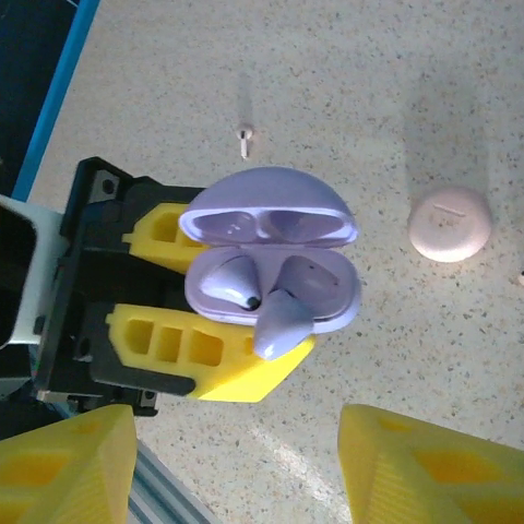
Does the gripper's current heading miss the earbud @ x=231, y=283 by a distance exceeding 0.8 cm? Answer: yes
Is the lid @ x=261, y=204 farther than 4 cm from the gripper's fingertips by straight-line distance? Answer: yes
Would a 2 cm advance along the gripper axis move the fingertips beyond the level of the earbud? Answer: no
